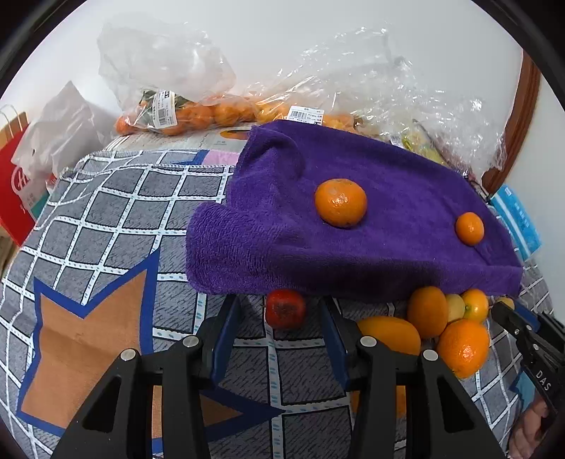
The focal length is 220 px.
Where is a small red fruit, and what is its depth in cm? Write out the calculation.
Position in the image: (285, 308)
Opposite edges: (265, 308), (305, 308)
Size in the image = 305 - 265 = 40 px
True size ≈ 2.1 cm
Depth = focal length · true size / size in the image = 220 · 2.1 / 40 = 11.6 cm
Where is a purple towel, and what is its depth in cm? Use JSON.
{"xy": [260, 243], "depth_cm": 10.2}
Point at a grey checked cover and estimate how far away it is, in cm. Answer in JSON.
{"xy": [120, 206], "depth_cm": 15.4}
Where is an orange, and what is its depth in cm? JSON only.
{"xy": [340, 200], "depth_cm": 15.3}
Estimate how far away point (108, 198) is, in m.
0.15
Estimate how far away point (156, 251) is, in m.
0.13
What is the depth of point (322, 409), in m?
0.09
